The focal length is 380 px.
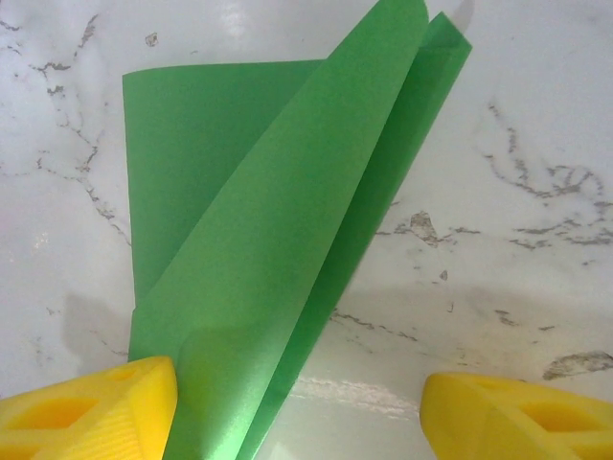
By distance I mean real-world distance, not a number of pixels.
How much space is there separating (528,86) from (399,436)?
8.5 cm

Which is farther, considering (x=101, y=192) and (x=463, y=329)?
(x=101, y=192)

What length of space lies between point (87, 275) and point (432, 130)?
0.113m

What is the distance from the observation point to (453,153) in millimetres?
79

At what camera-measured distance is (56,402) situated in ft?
0.232

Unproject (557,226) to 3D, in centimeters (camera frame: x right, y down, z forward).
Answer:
(5.0, -0.1, 7.4)

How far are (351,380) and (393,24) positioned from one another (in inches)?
3.18

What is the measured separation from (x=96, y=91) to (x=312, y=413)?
0.110 metres

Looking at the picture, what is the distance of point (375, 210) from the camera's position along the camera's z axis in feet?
0.281

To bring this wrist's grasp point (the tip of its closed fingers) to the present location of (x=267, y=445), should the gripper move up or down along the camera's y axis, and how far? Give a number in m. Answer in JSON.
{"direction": "down", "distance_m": 0.026}

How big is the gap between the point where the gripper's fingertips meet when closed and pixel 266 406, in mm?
21

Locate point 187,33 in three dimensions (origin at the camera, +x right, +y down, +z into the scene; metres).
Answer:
(-0.030, -0.051, 0.095)

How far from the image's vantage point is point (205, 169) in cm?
9.6

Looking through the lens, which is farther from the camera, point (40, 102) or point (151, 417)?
point (40, 102)

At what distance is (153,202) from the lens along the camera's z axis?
10.4 cm

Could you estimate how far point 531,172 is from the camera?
0.244 feet

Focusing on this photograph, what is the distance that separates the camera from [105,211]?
115mm

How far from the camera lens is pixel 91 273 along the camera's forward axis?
12.2 centimetres

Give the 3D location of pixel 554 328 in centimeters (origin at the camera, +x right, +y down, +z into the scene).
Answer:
(5.2, 2.0, 7.8)

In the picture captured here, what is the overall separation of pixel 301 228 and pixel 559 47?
0.194 ft

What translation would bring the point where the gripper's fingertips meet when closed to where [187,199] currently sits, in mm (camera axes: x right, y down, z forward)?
(-32, -45, 6)

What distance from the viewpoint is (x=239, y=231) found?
8.0 cm

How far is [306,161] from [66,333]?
114mm

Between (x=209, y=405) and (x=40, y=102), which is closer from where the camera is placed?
(x=209, y=405)

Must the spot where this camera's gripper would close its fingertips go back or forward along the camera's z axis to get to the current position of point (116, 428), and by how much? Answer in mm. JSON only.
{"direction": "back", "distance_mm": 26}
